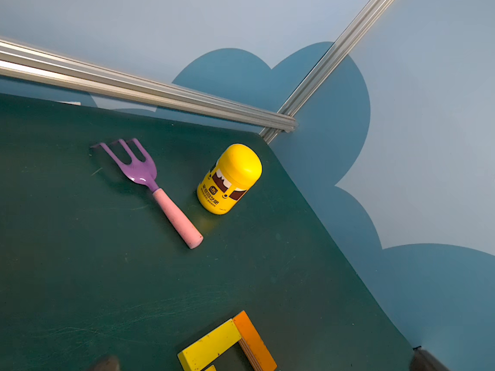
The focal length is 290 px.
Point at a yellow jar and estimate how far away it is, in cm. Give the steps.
Pixel: (236, 171)
Edges: (205, 207), (253, 151)
Size in the image = sqrt((253 - 205)**2 + (207 - 151)**2) = 74 px
True size ~ 12.2 cm
Depth = focal length * true size / size in the image = 290 * 12.2 / 74 = 47.8 cm
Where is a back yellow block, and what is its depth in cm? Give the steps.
Pixel: (201, 353)
Edges: (182, 367), (237, 329)
Size in the image = sqrt((237 - 182)**2 + (367 - 329)**2) = 67 px
True size ~ 8.3 cm
Depth = focal length * true size / size in the image = 290 * 8.3 / 67 = 35.9 cm
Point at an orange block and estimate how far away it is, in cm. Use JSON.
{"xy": [256, 351], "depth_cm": 39.4}
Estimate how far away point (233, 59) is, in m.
0.585
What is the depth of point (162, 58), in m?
0.495
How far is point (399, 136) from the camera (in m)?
0.700
